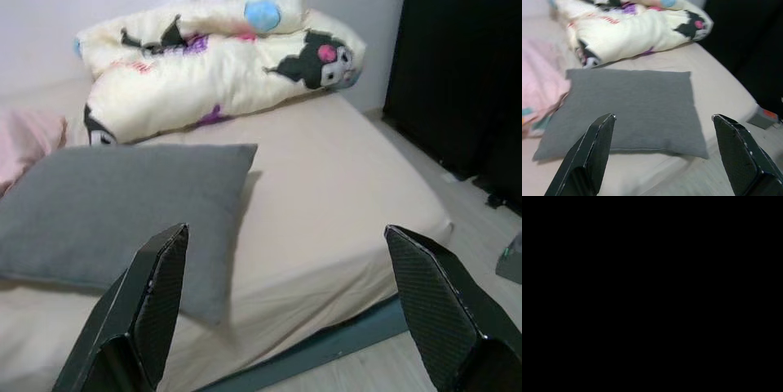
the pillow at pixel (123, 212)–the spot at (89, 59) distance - 59 centimeters.
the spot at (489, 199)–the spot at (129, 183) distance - 113 centimeters.
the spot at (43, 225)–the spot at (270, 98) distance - 53 centimeters.
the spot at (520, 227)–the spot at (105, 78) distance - 124 centimeters.
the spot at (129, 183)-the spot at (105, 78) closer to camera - The spot at (129, 183).
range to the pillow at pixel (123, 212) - 44 centimeters.
